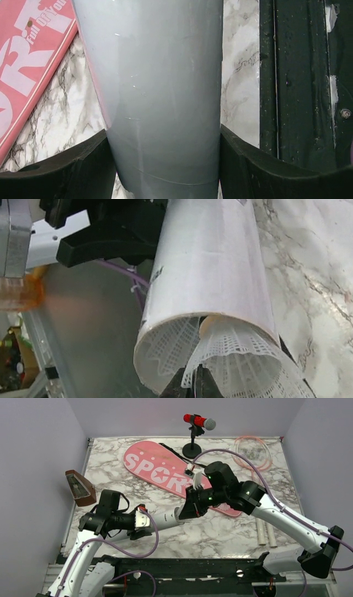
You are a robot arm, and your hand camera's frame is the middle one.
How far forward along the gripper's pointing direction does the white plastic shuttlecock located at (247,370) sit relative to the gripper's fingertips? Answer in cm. 0.6 centimetres.
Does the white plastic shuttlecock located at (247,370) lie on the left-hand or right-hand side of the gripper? Right.
